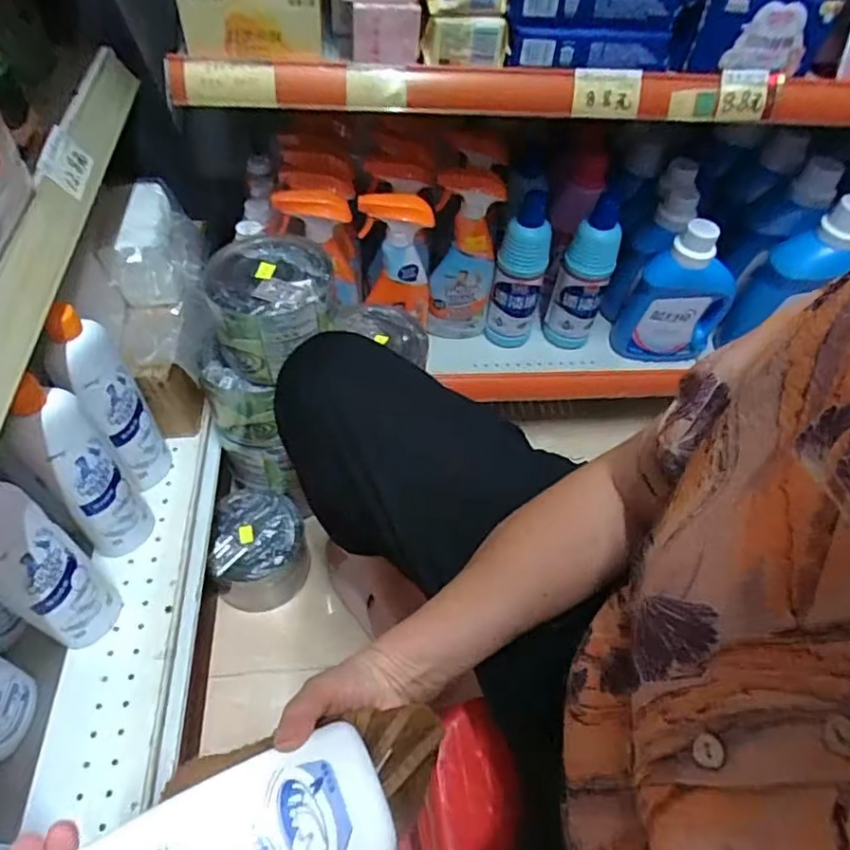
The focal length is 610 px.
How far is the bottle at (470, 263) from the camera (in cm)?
85.7
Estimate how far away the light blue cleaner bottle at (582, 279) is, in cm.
89.4
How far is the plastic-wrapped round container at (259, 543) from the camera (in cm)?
82.6
